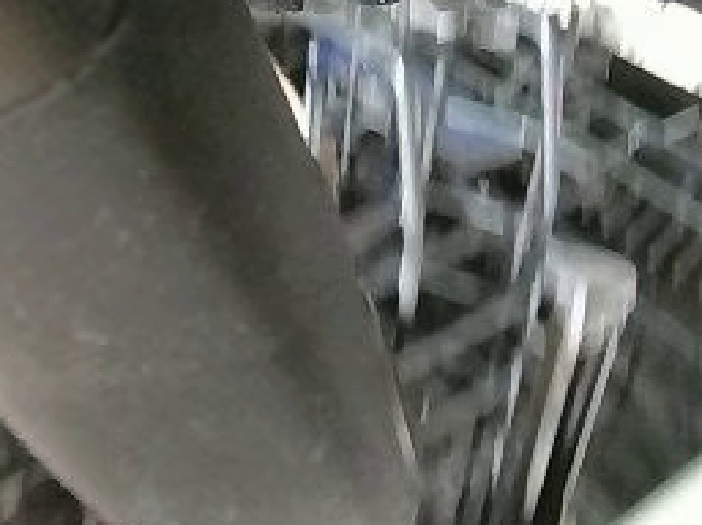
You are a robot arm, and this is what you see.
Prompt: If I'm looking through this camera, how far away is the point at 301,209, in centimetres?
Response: about 7.7 cm

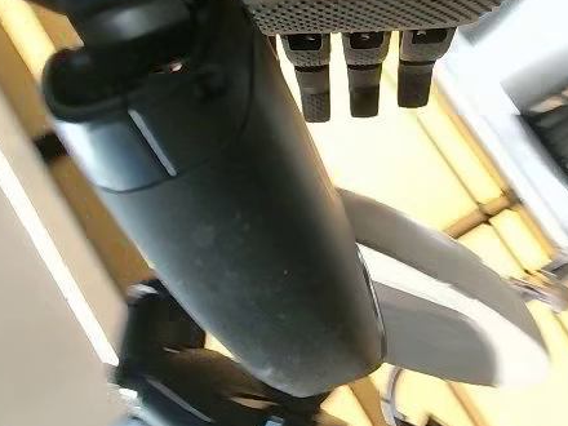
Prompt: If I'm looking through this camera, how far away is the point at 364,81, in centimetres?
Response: about 16.4 cm

